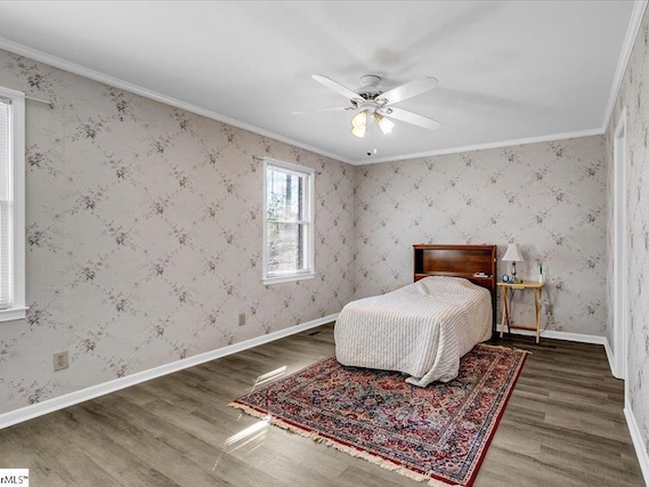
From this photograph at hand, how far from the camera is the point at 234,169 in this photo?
4.02 metres

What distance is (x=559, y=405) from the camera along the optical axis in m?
2.61

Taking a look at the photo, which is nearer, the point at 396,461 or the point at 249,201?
the point at 396,461

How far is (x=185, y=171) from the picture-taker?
11.6 feet

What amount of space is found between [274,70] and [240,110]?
3.29ft

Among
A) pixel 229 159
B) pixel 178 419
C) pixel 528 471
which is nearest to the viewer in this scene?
pixel 528 471

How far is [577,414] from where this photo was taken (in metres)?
2.47

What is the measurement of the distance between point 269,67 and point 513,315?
409 cm

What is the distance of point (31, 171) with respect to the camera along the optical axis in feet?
8.47

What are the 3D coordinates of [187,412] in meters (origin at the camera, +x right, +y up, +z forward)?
(-0.96, -1.19, 2.61)

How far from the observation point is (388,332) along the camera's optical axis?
10.5 ft

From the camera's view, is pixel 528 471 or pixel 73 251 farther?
pixel 73 251

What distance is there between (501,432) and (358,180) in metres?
4.36

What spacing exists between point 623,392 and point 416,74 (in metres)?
2.96

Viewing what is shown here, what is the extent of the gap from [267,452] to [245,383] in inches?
41.1

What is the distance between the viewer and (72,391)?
2775 millimetres

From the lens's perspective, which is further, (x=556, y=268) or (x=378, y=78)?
(x=556, y=268)

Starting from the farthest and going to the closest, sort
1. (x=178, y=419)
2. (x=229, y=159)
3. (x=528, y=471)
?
(x=229, y=159) → (x=178, y=419) → (x=528, y=471)

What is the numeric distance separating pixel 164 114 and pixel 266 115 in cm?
97

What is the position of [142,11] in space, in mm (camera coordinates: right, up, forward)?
(-1025, 1305, 2101)

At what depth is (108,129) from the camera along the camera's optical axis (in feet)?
9.82

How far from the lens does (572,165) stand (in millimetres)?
4267

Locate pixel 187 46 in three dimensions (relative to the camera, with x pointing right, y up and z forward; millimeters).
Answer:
(-903, 1308, 2460)
